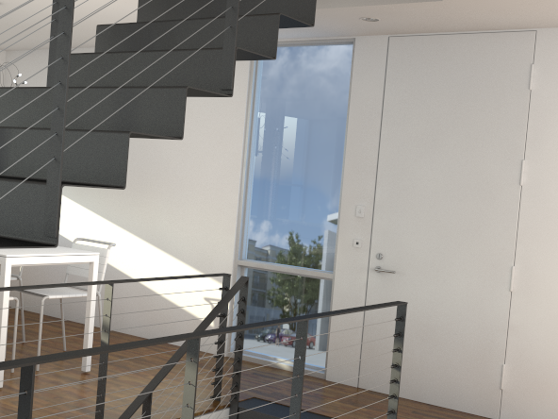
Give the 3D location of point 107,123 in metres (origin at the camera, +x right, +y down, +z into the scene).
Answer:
(-0.58, -0.29, 2.79)

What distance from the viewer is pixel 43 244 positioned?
7.25 feet

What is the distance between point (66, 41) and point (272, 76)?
3.62m

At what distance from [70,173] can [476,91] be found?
302cm

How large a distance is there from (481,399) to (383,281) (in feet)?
2.92

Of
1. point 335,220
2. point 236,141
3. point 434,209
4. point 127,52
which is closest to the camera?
point 127,52

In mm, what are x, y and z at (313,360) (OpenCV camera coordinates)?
(226, 1002, 5554)

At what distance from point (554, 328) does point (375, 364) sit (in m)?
1.10

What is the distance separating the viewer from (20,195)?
2.29 m

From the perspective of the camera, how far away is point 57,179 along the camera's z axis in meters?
2.20

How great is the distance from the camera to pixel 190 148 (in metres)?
6.03

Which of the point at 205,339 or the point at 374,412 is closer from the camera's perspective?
the point at 374,412

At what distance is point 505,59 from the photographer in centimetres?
483

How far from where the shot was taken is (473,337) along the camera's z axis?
488 cm

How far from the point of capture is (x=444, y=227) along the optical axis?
16.4 feet

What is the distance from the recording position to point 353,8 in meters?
4.54

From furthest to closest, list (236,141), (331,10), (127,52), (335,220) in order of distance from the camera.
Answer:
(236,141)
(335,220)
(331,10)
(127,52)

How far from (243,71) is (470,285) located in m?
2.14

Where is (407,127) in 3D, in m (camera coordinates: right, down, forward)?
(0.78, -0.49, 5.13)

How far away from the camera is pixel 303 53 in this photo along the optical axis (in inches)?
221

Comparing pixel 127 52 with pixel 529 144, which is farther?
pixel 529 144

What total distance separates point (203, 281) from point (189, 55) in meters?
3.21
